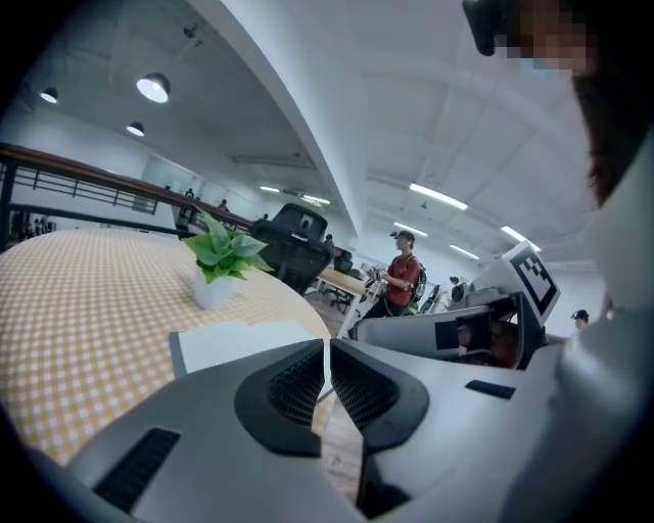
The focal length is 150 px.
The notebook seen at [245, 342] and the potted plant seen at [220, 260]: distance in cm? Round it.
17
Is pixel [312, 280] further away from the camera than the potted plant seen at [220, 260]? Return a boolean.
True
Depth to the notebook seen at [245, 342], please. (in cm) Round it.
26
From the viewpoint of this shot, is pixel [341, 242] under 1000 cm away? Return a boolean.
True
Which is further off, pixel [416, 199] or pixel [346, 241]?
pixel [346, 241]
